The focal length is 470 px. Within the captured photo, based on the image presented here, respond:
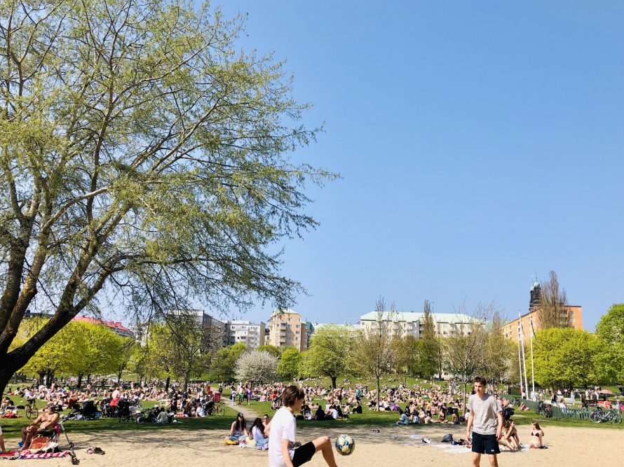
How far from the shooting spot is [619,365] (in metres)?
48.4

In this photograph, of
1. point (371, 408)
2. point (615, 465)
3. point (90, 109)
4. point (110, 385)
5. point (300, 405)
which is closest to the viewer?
point (300, 405)

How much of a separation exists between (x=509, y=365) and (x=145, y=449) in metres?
69.7

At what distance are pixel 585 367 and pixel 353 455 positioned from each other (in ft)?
164

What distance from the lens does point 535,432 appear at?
1480 centimetres

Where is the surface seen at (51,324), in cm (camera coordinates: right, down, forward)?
(-838, 293, 1516)

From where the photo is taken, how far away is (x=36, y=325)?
17285mm

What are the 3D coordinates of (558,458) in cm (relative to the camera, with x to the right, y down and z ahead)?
(645, 591, 1245)

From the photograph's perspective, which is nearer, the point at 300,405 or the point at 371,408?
the point at 300,405

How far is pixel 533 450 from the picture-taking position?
1393cm

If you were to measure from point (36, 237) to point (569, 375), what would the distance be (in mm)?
54613

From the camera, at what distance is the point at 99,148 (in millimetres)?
14736

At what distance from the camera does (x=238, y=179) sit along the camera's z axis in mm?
14599

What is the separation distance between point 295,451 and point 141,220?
947 cm

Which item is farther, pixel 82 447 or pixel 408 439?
pixel 408 439

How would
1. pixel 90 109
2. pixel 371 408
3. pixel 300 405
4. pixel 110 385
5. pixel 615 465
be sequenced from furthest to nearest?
pixel 110 385, pixel 371 408, pixel 90 109, pixel 615 465, pixel 300 405

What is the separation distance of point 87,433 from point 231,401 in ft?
85.2

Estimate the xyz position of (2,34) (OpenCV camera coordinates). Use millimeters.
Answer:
(-9541, -6135, 14508)

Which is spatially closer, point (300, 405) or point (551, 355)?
point (300, 405)

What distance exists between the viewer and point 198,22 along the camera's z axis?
1515 centimetres

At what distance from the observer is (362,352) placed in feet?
130

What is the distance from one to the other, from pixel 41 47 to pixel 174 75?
16.0 feet

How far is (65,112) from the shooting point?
13.4m
